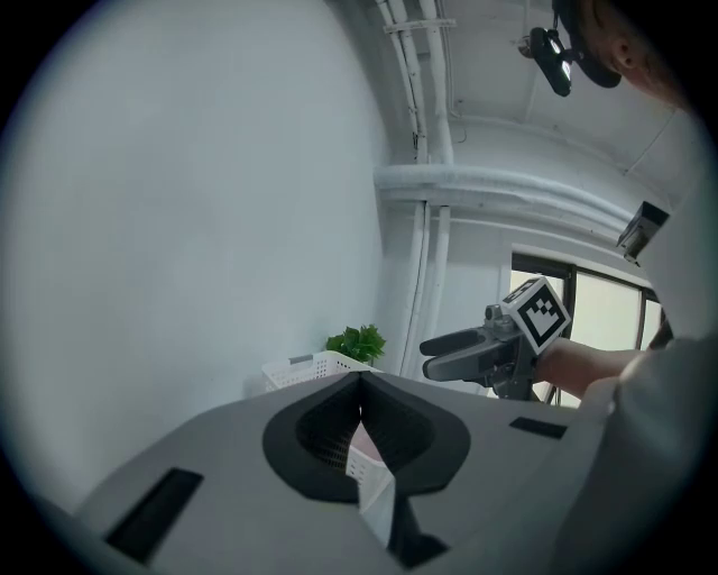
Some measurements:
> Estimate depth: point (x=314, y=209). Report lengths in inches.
24.6 in
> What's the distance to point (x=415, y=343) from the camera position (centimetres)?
130.5 cm
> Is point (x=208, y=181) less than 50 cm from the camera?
Yes
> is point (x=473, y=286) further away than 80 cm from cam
Yes
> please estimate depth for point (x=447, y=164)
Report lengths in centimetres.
93.0 cm
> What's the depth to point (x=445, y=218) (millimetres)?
1231 mm
